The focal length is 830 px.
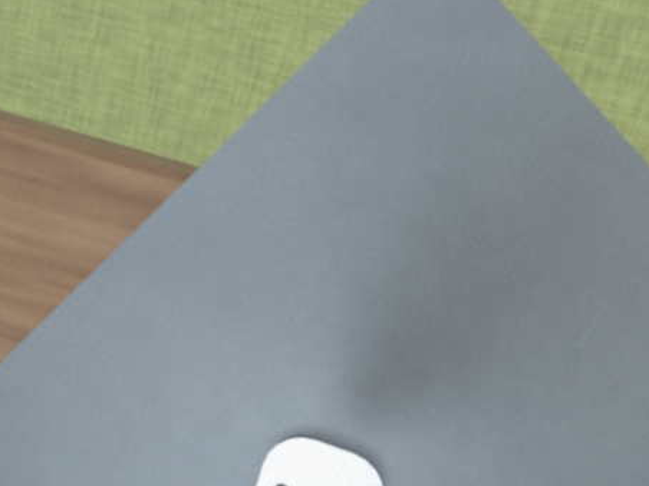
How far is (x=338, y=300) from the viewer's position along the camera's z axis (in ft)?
0.593

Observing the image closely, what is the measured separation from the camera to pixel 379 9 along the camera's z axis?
0.173m

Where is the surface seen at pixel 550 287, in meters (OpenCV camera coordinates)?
(0.047, 0.009, 0.173)

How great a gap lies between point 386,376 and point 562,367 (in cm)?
3.7

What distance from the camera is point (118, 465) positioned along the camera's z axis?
0.193 m

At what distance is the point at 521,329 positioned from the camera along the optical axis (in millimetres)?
175

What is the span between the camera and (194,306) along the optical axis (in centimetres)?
18.6

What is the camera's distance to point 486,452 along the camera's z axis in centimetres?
17.9

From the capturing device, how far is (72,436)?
0.194 metres

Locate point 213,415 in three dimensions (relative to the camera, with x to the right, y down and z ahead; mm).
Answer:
(-25, 39, 188)

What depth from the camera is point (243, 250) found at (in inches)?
7.20

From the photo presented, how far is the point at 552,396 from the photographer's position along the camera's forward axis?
0.175 m

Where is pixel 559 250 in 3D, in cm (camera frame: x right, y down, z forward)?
(4.9, 0.2, 17.2)
